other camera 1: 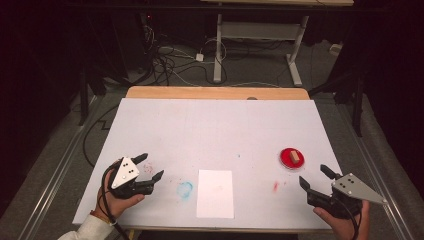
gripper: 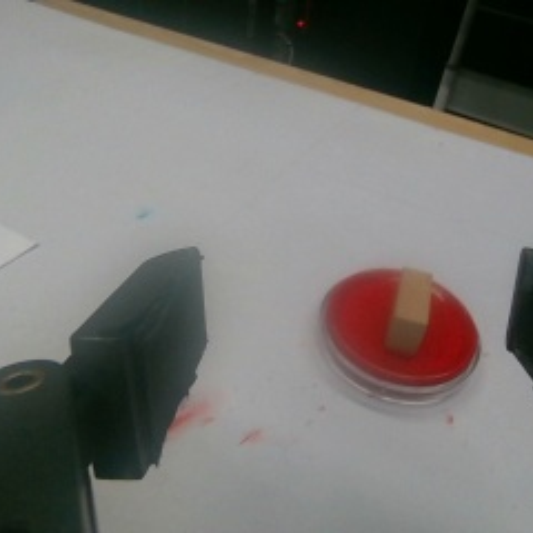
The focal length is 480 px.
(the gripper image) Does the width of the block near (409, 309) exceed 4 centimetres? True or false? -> False
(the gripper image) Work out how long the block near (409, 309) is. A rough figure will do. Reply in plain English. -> The estimate for the length of the block near (409, 309) is 4 centimetres.
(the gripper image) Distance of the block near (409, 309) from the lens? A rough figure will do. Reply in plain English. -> The block near (409, 309) lies at roughly 21 centimetres from the camera.
